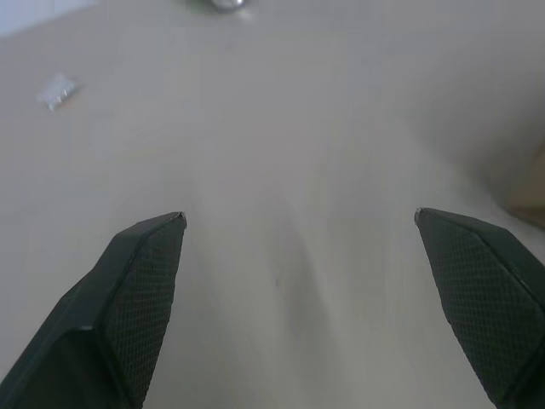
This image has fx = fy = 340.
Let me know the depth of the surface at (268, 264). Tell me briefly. 7.4 inches, roughly.
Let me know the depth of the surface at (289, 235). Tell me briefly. 7.8 inches, roughly.
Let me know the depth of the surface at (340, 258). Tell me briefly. 7.2 inches, roughly.
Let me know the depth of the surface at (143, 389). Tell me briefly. 2.7 inches, roughly.
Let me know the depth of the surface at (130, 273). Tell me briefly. 2.5 inches, roughly.
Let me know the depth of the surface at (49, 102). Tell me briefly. 13.7 inches, roughly.
